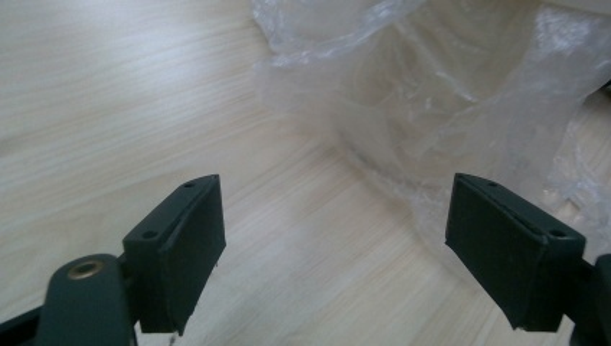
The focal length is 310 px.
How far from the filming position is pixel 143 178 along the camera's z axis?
177mm

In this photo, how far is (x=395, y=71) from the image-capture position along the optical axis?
15.6cm

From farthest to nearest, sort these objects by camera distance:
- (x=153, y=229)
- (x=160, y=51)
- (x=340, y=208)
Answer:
(x=160, y=51)
(x=340, y=208)
(x=153, y=229)

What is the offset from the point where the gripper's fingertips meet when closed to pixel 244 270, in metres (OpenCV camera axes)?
(-0.040, 0.041, 0.043)

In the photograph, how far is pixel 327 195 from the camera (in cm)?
19.2

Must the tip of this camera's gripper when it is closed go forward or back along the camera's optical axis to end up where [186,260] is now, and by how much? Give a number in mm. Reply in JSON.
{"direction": "back", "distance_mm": 40}

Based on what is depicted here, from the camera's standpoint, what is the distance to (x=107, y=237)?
0.507 ft

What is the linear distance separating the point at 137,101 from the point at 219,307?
0.486 ft

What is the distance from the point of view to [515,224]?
7.1cm

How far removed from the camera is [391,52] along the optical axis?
152 mm

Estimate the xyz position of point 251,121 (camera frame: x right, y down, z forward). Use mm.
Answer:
(-38, -36, 217)

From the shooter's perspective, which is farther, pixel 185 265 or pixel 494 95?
pixel 494 95

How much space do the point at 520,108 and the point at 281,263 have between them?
0.132 meters

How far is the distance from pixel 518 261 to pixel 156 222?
0.270ft

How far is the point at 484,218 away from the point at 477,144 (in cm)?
7.9

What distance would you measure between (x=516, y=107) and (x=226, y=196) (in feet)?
0.491

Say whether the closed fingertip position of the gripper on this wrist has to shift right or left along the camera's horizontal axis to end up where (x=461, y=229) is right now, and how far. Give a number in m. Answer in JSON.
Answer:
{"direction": "right", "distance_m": 0.036}

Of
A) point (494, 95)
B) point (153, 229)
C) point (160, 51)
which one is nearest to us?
point (153, 229)

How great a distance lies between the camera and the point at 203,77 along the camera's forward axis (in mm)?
236

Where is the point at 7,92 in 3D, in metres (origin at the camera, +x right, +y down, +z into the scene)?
(-0.187, -0.050, 0.195)

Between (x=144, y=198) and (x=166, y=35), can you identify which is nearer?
(x=144, y=198)

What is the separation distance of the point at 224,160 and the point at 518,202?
15.7 cm

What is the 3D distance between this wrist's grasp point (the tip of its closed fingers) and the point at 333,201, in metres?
0.078

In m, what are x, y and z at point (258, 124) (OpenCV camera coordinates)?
(-0.033, -0.034, 0.217)

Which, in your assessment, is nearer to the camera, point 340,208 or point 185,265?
point 185,265

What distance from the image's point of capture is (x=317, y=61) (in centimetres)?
14.5

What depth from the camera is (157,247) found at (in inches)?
2.52
